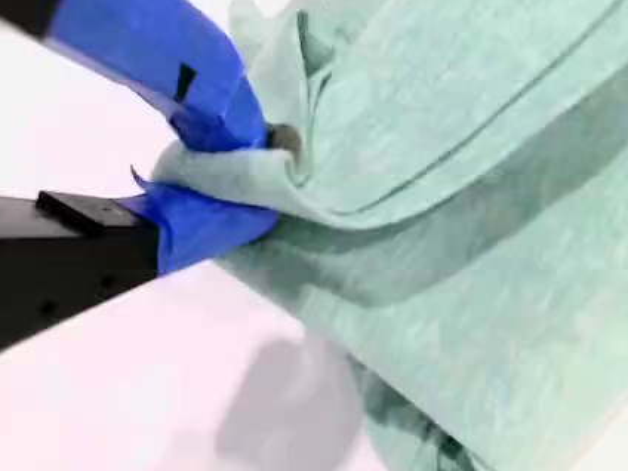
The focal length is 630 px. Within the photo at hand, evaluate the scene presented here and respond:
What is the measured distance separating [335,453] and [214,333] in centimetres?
6.9

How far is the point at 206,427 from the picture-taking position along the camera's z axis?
25.0cm

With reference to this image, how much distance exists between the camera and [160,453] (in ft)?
0.842

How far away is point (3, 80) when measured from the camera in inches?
15.34

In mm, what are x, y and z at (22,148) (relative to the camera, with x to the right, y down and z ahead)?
(-159, -53, 355)

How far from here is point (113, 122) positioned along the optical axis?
319 millimetres

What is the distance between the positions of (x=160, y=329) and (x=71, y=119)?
14.5cm

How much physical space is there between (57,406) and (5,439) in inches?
1.30

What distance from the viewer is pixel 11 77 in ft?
1.267

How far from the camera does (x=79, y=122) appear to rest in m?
0.334

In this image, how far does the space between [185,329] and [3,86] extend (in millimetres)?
229

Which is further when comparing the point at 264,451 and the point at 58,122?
the point at 58,122

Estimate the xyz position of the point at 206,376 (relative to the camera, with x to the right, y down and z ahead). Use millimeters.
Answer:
(-42, 61, 255)

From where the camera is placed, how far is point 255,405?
24.2 centimetres

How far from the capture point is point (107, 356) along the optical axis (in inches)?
11.09

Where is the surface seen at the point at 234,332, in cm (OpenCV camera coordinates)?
(-3.1, 4.2, 25.2)

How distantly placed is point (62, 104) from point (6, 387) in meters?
0.160

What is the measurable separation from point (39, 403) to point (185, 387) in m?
0.081

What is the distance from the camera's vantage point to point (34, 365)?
0.990ft
